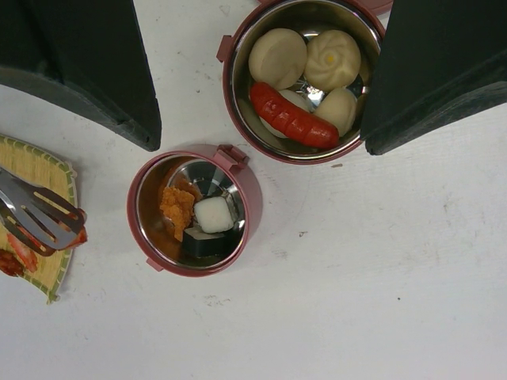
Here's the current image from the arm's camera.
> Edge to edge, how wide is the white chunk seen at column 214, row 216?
Close to 4.1 centimeters.
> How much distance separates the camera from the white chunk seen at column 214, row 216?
I'd say 40.2 centimeters.
